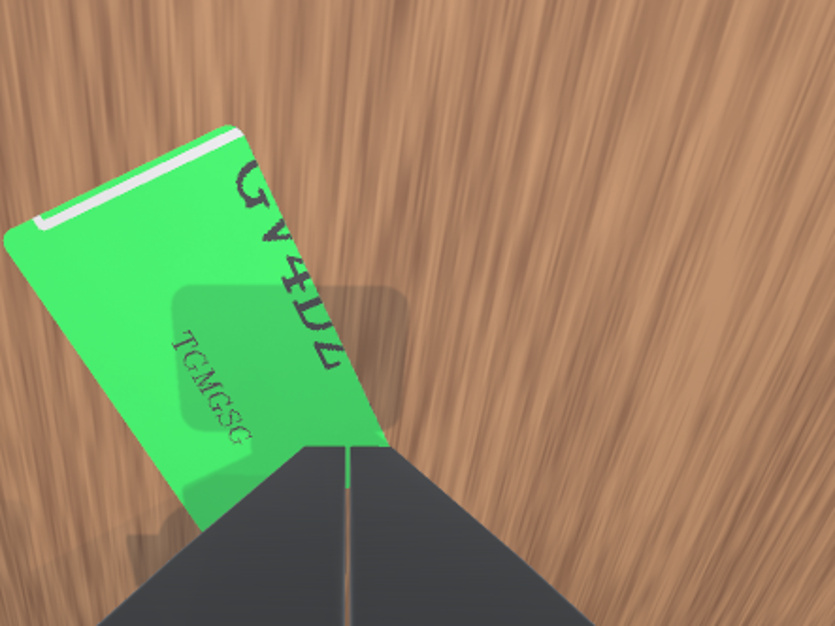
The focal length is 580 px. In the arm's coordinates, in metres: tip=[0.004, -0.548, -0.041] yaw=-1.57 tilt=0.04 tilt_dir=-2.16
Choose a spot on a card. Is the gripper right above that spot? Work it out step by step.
Card: at (198, 319)
Where the gripper would land: (343, 397)
Gap right in the image ≈ -0.031 m
Gap up in the image ≈ 0.020 m
Image right, in the arm's axes = (cos(yaw), sin(yaw)) = (cos(-1.57), sin(-1.57)) = (0.001, -1.000)
Image up, in the arm's axes = (-sin(yaw), cos(yaw)) = (1.000, 0.001)
Move = gap right * image right + gap up * image up = -0.031 * (0.001, -1.000) + 0.020 * (1.000, 0.001) = (0.020, 0.031) m
Target = tip + move = (0.004, -0.548) + (0.020, 0.031) = (0.024, -0.517) m
Length of the move = sqrt(0.020^2 + 0.031^2) = 0.037 m
Lined up (within 0.02 m)? 0.037 >= 0.02, so no
